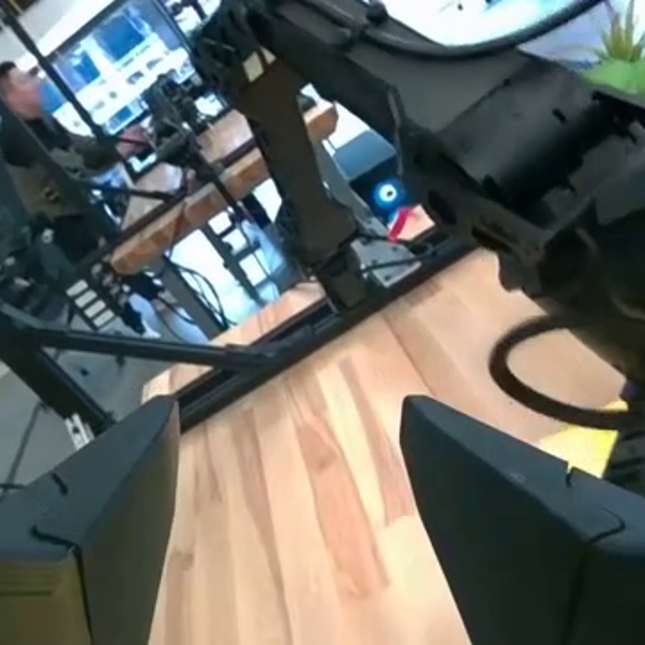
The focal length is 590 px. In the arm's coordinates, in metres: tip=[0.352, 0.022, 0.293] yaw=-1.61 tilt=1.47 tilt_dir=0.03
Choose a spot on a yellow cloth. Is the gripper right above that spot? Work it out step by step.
Yellow cloth: pixel (581, 447)
Where the gripper would land: below the image
Offset right in the image: about 0.072 m
Offset up in the image: about 0.240 m
Image right, in the arm's axes = (cos(yaw), sin(yaw)) = (cos(-1.61), sin(-1.61)) = (-0.039, -0.999)
Image up, in the arm's axes = (-sin(yaw), cos(yaw)) = (0.999, -0.039)
Move = offset right * image right + offset up * image up = 0.072 * (-0.039, -0.999) + 0.240 * (0.999, -0.039) = (0.237, -0.081) m
Goal = tip + move = (0.352, 0.022) + (0.237, -0.081) = (0.589, -0.059) m
Length of the move = sqrt(0.237^2 + (-0.081)^2) = 0.250 m
Lined up (within 0.02 m)? 0.250 >= 0.02, so no
